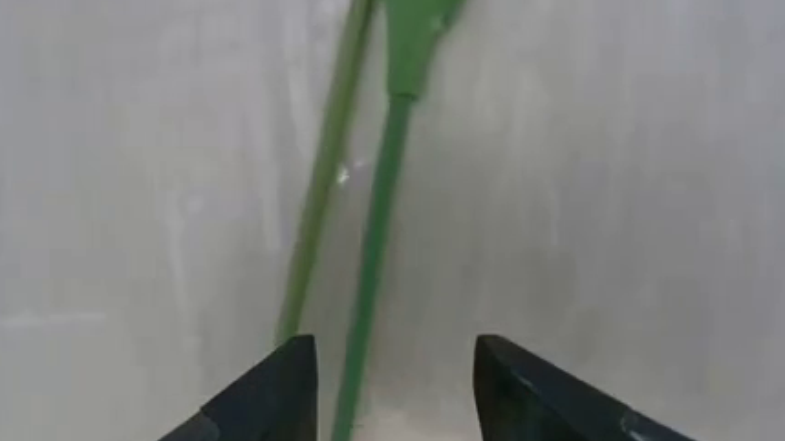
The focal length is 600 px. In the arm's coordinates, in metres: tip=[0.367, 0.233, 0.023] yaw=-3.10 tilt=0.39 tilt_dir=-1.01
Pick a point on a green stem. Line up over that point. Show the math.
Green stem: pixel (372, 240)
Where the gripper would land: (402, 354)
Offset right in the picture ≈ -0.006 m
Offset up in the picture ≈ 0.023 m
Picture right, in the arm's axes = (cos(yaw), sin(yaw)) = (cos(-3.10), sin(-3.10)) = (-0.999, -0.042)
Picture up, in the arm's axes = (-sin(yaw), cos(yaw)) = (0.042, -0.999)
Move = offset right × picture right + offset up × picture up = -0.006 × (-0.999, -0.042) + 0.023 × (0.042, -0.999) = (0.007, -0.023) m
Goal = tip + move = (0.367, 0.233) + (0.007, -0.023) = (0.374, 0.210) m
Distance to move = √(0.007² + (-0.023)²) = 0.024 m
Lined up already (within 0.02 m)? 0.024 ≥ 0.02, so no
